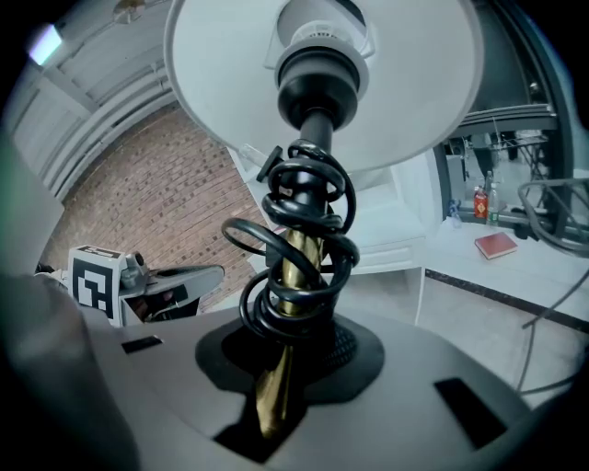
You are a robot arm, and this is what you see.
What distance is the surface at 402,224 from the camera at, in centimetres? Answer in a sentence.
Answer:
It's 49.7 cm away.
What distance is the surface at 304,263 from the camera at, in centimetres? Answer in a sentence.
Answer:
It's 7.4 cm away.
What distance is the surface at 397,304 from the camera at, in centimetres? Answer in a sentence.
Answer:
It's 81.2 cm away.
What distance is the surface at 305,212 from the camera at, in centimetres? Answer in a sentence.
Answer:
It's 7.4 cm away.
What distance is the surface at 225,277 from the camera at, in centimetres? Answer in a sentence.
Answer:
It's 132.1 cm away.
What distance is the surface at 276,272 from the camera at, in centimetres? Answer in a sentence.
Answer:
It's 8.4 cm away.
Find the depth of the surface at 386,266. (in centimetres) Answer in a sentence.
Answer:
It's about 50.6 cm away.
Next, the distance between the surface at 402,224 and the surface at 305,212. (in centimetres) Answer in a sentence.
Answer:
It's about 61.7 cm.
